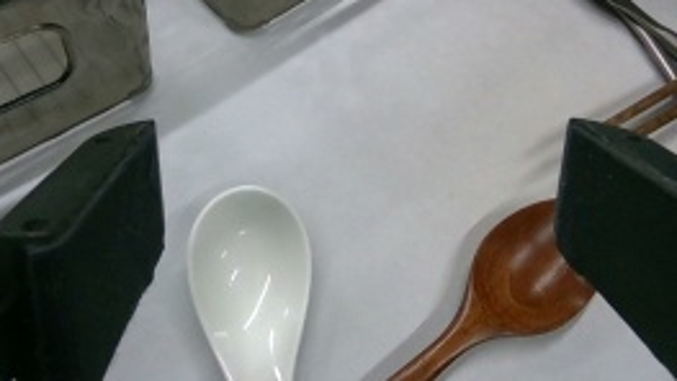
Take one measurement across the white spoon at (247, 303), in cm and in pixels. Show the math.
Real size ≈ 3.8 cm
Opposite edges: (194, 303), (307, 303)
Size in the image = 307 − 194 = 113 px
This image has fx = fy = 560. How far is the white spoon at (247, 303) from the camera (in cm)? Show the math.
Distance from the camera = focal length × real size / size in the image = 560 × 3.8 / 113 = 18.8 cm
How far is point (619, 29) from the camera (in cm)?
31.4
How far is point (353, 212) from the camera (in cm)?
22.4
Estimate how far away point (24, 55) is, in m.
0.238
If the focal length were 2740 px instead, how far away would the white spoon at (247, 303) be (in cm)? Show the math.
Distance from the camera = focal length × real size / size in the image = 2740 × 3.8 / 113 = 92.1 cm
